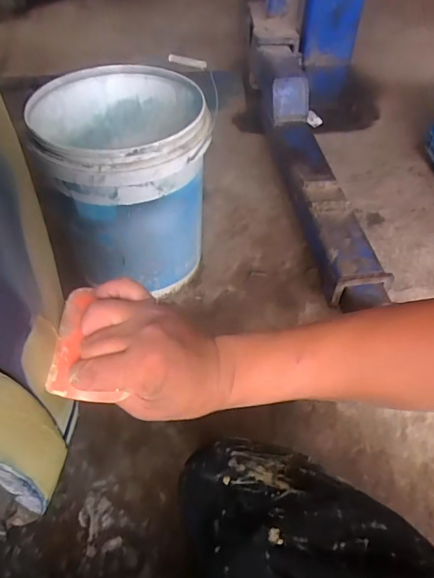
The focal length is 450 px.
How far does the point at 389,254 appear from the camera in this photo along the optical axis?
3.300ft

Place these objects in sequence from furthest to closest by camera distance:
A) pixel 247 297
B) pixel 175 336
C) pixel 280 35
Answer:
pixel 280 35 > pixel 247 297 > pixel 175 336

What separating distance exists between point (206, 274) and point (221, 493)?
1.846 feet

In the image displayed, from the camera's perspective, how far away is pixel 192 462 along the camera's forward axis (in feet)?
1.822

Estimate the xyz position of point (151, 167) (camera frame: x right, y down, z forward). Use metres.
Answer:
(-0.099, -0.182, 0.679)

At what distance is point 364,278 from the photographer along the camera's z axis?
83.9cm

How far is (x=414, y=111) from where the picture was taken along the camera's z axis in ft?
4.562

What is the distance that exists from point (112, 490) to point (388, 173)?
3.242 ft

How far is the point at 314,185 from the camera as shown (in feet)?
3.340

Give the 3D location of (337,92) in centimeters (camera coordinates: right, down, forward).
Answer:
(34.0, -55.4, 127.9)

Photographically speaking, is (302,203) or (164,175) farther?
(302,203)

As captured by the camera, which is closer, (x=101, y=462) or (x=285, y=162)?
(x=101, y=462)

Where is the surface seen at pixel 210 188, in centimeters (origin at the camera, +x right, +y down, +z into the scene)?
(-1.8, -26.4, 118.7)

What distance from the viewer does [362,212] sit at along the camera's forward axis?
1.083 meters

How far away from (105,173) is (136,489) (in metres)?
0.481

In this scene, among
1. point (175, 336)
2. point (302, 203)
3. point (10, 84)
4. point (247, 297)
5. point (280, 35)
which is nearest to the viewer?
point (175, 336)

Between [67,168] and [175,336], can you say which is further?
[67,168]

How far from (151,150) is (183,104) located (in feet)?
0.763

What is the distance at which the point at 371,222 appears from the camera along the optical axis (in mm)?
1076

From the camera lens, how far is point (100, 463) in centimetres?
72.0

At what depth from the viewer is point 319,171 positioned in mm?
1057

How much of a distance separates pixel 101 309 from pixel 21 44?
1674 millimetres

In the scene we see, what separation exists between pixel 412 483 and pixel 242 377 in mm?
457
